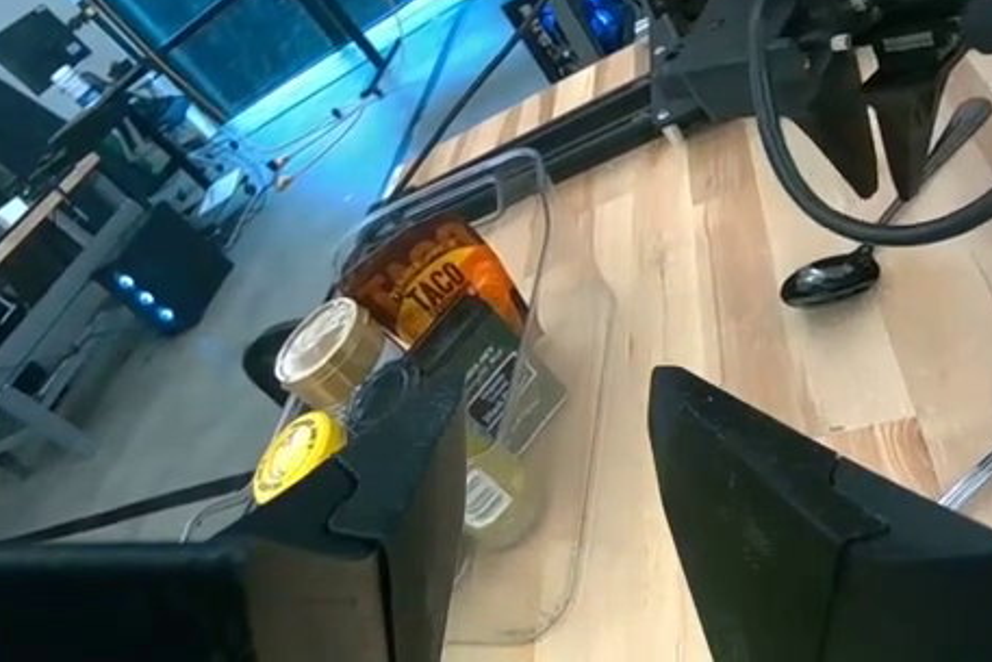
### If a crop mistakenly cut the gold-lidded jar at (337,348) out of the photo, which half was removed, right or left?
Left.

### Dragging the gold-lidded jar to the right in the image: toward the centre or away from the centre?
Toward the centre.

